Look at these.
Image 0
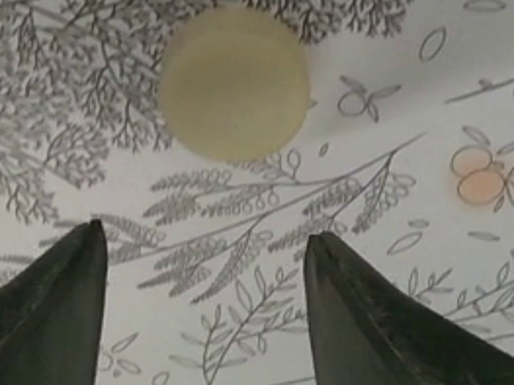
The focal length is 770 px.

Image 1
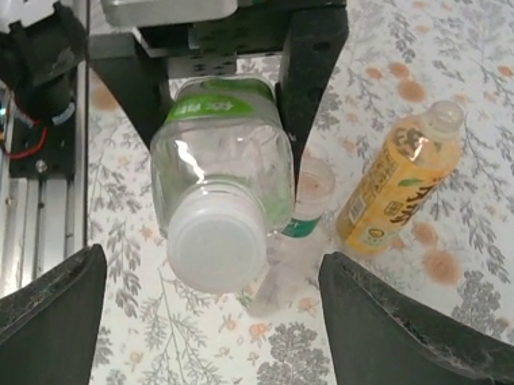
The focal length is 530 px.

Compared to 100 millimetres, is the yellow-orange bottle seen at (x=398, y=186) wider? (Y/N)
N
